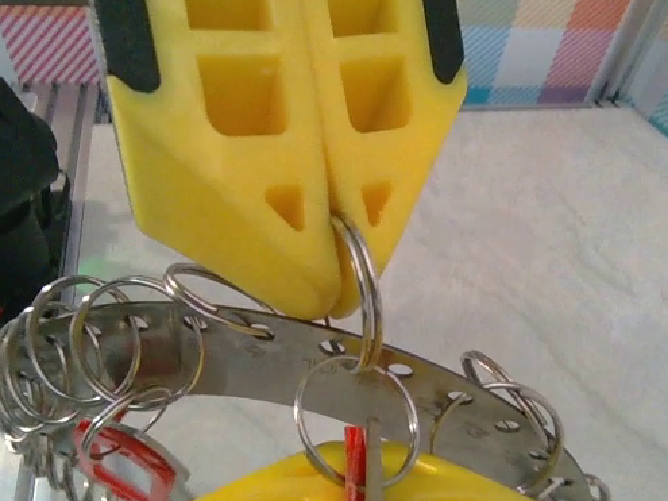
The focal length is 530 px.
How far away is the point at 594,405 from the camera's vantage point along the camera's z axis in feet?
1.23

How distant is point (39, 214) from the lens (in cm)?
42.4

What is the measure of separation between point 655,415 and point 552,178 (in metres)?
0.29

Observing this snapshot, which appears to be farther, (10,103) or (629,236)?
(629,236)

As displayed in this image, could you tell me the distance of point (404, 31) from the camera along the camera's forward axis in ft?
0.25

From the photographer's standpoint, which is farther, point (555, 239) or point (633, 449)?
point (555, 239)

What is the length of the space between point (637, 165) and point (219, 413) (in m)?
0.56

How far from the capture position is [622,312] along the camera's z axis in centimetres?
44.6

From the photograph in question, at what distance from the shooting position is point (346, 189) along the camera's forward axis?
0.07 m

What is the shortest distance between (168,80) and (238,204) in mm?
17

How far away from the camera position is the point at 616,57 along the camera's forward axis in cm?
78.2

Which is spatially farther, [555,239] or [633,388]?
[555,239]

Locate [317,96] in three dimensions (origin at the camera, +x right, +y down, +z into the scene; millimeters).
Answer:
(-2, -20, 72)

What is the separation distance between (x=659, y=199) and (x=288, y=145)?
634 millimetres

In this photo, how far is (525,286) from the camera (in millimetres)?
457

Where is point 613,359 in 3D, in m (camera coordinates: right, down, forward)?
(0.222, 0.087, 0.407)

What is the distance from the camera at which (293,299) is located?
0.08 meters
